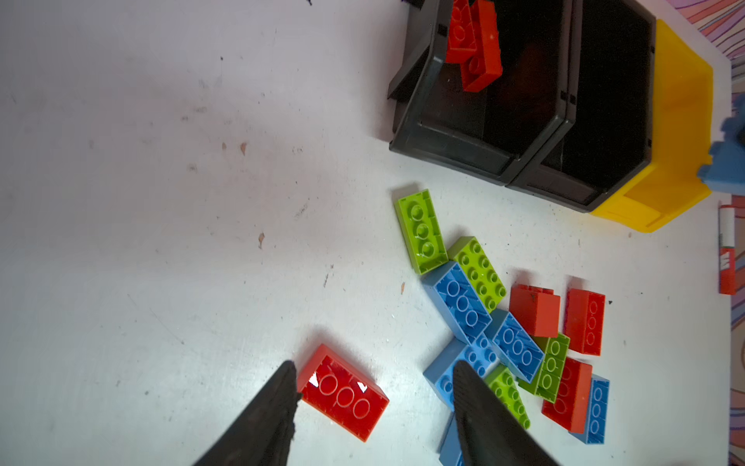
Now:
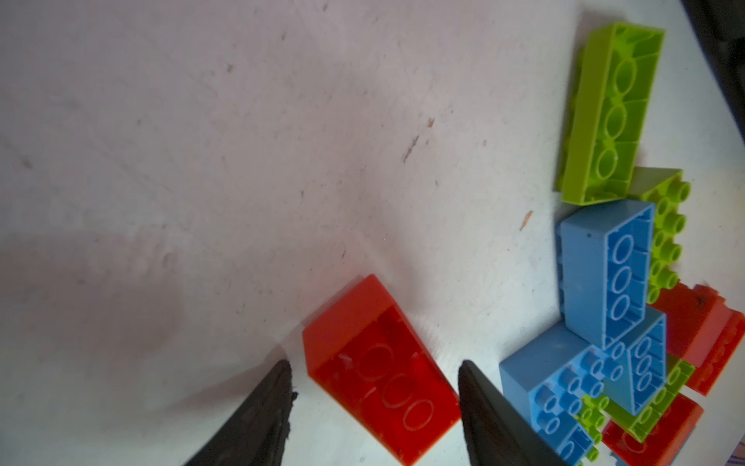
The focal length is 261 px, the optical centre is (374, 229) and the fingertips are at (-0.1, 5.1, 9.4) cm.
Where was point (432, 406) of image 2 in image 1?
[367, 402]
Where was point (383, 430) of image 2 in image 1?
[342, 419]
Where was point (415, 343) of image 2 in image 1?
[345, 370]
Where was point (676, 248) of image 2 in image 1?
[493, 274]
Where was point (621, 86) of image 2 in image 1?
[417, 217]
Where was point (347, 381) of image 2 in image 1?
[316, 396]
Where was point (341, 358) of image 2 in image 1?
[310, 385]
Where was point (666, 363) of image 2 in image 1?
[534, 341]
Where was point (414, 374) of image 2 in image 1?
[353, 386]
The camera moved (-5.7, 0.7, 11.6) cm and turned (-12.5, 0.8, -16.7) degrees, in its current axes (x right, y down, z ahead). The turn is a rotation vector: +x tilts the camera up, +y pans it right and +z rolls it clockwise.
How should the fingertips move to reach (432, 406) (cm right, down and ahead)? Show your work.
Same point in image 1: (367, 402)
Lens distortion: small
Corrected for the turn = (367, 402) rotated by (12.5, -0.8, 16.7) degrees = (328, 322)
Parallax in x = 328 - 432 = -104 px
Pixels from centre = 328 - 374 = -46 px
Depth = (focal length · move right - pixels from centre · move ahead) / parallax = (261 · (-5.7) - (-46) · 11.6) / (-104) = (-1487.7 - (-533.6)) / (-104) = -954.1 / (-104) = 9.2 cm
Right of the camera ≈ 2.0 cm
Down from the camera ≈ 5.8 cm
Offset = (right, down, depth) - fingertips = (2.0, 5.8, 9.2) - (-0.1, 5.1, 9.4) = (2.1, 0.7, -0.2) cm
If I closed now, would that point be between the fingertips? maybe
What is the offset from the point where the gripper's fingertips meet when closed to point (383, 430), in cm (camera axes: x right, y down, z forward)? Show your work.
Same point in image 1: (342, 419)
Lens distortion: small
Corrected for the turn = (342, 419) rotated by (12.5, -0.8, 16.7) degrees = (302, 329)
Parallax in y = 329 - 430 = -101 px
Pixels from centre = 329 - 229 = 100 px
Depth = (focal length · move down - pixels from centre · move ahead) / parallax = (261 · 0.7 - 100 · 11.6) / (-101) = (182.7 - 1160) / (-101) = -977.3 / (-101) = 9.7 cm
Right of the camera ≈ 0.3 cm
Down from the camera ≈ 7.0 cm
Offset = (right, down, depth) - fingertips = (0.3, 7.0, 9.7) - (-0.1, 5.1, 9.4) = (0.4, 1.9, 0.3) cm
If I closed now, would that point be between the fingertips? maybe
